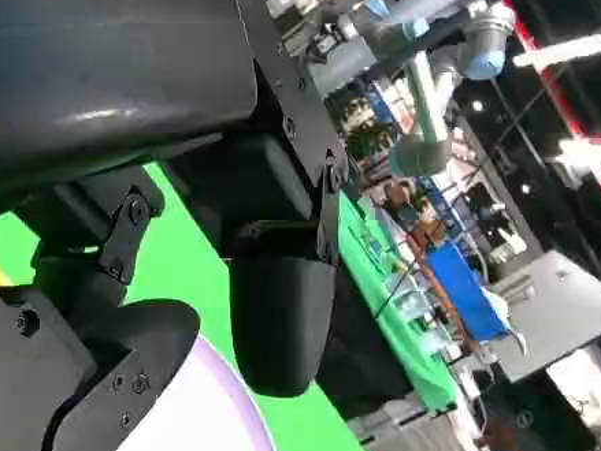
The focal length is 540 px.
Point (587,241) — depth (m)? 6.062 m
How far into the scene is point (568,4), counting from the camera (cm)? 502.2 cm
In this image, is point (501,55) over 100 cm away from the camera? Yes
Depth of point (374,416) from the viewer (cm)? 120.5 cm
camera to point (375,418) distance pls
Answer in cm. 120.5 cm
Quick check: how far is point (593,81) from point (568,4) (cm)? 83.3 cm
